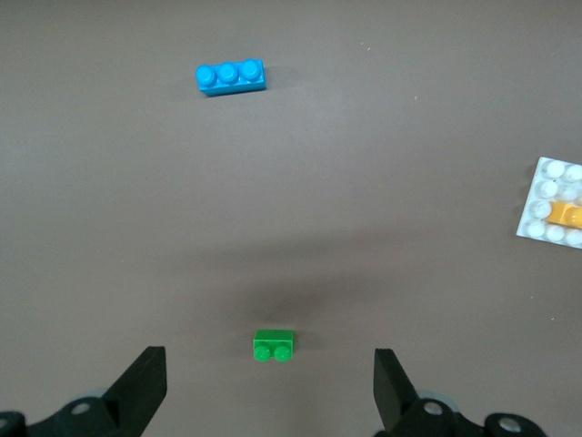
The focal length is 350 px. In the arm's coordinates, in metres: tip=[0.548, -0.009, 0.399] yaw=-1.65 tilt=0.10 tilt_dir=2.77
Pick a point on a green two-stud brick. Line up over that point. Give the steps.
Green two-stud brick: pixel (271, 343)
Spot straight below the gripper: (294, 215)
Offset right in the image ≈ -0.040 m
Offset up in the image ≈ -0.200 m
Image right, in the arm's axes = (cos(yaw), sin(yaw)) = (cos(-1.65), sin(-1.65)) = (-0.079, -0.997)
Image up, in the arm's axes = (-sin(yaw), cos(yaw)) = (0.997, -0.079)
Move = offset right · image right + offset up · image up = -0.040 · (-0.079, -0.997) + (-0.200) · (0.997, -0.079) = (-0.196, 0.056) m
Target = tip + move = (0.548, -0.009) + (-0.196, 0.056) = (0.352, 0.047) m
Distance to move = √((-0.196)² + 0.056²) = 0.204 m
Lined up before moving (within 0.02 m)? 0.204 ≥ 0.02, so no
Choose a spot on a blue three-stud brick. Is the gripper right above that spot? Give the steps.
Blue three-stud brick: pixel (229, 77)
Spot straight below the gripper: (294, 215)
Offset right in the image ≈ -0.082 m
Offset up in the image ≈ 0.199 m
Image right, in the arm's axes = (cos(yaw), sin(yaw)) = (cos(-1.65), sin(-1.65)) = (-0.079, -0.997)
Image up, in the arm's axes = (-sin(yaw), cos(yaw)) = (0.997, -0.079)
Move = offset right · image right + offset up · image up = -0.082 · (-0.079, -0.997) + 0.199 · (0.997, -0.079) = (0.205, 0.066) m
Target = tip + move = (0.548, -0.009) + (0.205, 0.066) = (0.753, 0.057) m
Distance to move = √(0.205² + 0.066²) = 0.215 m
Lined up (within 0.02 m)? 0.215 ≥ 0.02, so no
